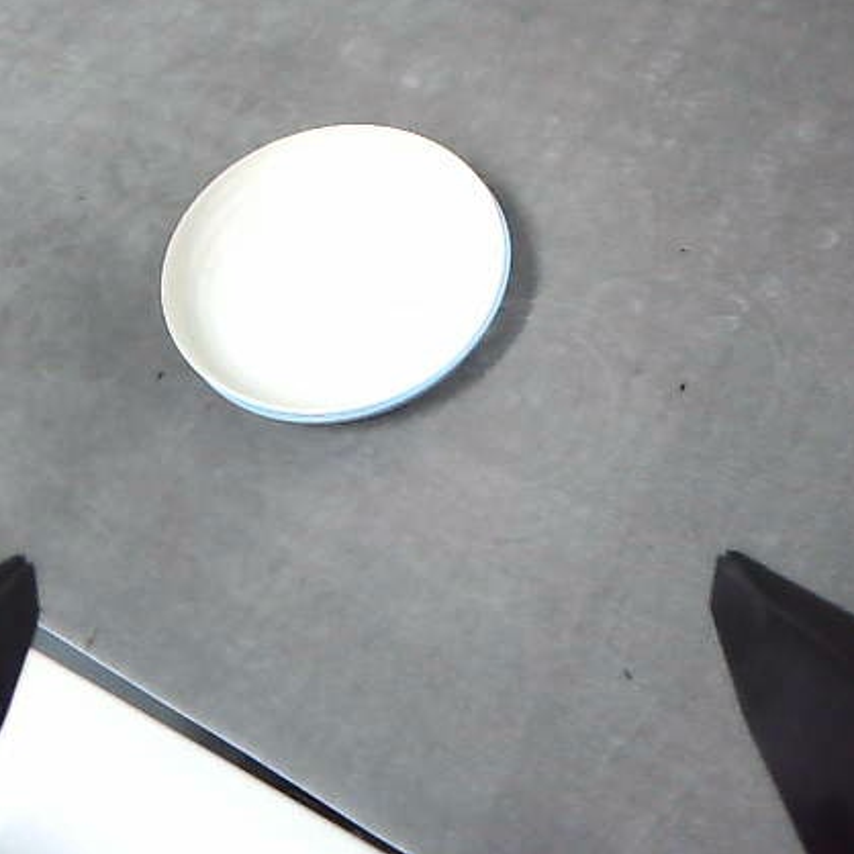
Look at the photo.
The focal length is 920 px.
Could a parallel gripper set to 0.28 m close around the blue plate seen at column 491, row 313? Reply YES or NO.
YES
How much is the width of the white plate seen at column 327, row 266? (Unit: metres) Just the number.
0.201
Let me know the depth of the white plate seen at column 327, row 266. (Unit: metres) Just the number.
0.557
